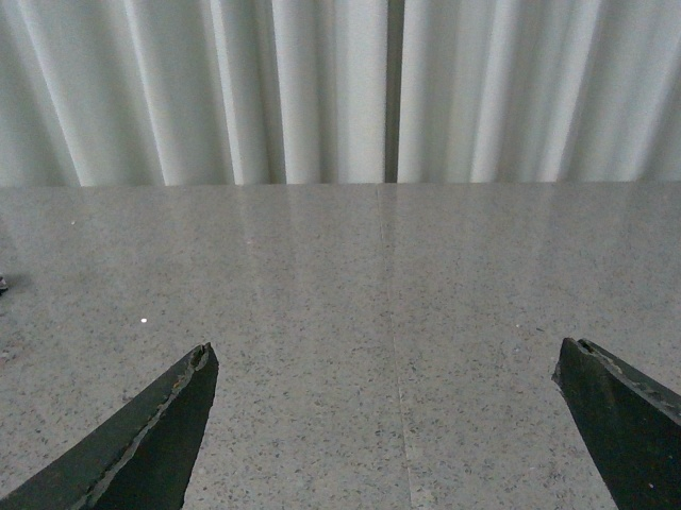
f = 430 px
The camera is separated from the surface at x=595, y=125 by 65.0 cm.
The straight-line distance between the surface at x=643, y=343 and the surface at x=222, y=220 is 46.6 cm.
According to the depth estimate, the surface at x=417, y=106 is 61.7 cm from the camera.
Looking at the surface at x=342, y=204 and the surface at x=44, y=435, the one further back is the surface at x=342, y=204.
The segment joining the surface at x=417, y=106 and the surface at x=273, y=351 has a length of 44.0 cm.
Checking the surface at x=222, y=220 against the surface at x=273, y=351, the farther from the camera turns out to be the surface at x=222, y=220.
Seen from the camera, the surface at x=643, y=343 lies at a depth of 34.0 cm.
